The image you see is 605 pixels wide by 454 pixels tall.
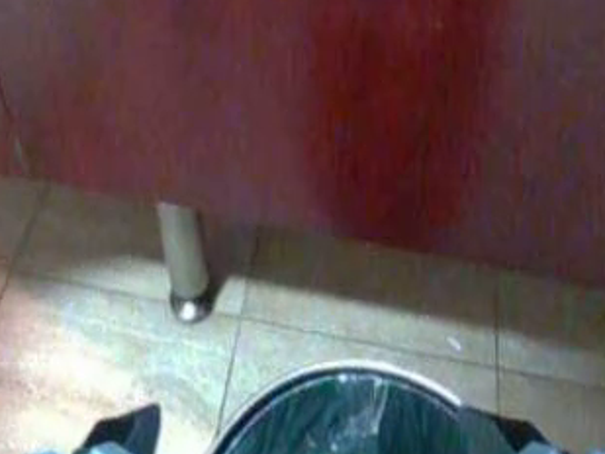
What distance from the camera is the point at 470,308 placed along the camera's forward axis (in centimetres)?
73.0

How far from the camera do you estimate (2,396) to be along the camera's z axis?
62.7 centimetres

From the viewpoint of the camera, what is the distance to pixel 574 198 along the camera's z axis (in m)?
0.49

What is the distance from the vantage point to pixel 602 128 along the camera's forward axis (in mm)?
452

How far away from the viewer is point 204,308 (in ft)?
2.18

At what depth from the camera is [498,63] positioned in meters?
0.43

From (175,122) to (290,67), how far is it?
107 millimetres

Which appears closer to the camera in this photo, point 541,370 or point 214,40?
point 214,40

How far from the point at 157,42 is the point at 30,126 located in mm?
150

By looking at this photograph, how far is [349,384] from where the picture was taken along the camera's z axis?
0.38 meters

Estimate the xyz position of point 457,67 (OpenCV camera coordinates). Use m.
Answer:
(0.105, -0.082, 0.440)

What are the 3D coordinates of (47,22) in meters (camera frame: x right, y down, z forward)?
(-0.192, -0.115, 0.470)

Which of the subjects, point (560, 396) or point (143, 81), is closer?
point (143, 81)

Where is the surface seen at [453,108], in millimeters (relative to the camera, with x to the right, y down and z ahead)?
(107, -64, 461)

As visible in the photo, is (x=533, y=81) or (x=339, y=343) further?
(x=339, y=343)

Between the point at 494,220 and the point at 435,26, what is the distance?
0.15 metres

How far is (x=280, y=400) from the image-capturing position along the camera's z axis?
0.36m

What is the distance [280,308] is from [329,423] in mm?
299

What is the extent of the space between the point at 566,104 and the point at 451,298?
1.023 ft

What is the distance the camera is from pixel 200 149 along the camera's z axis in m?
0.52

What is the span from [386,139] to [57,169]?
29.3cm
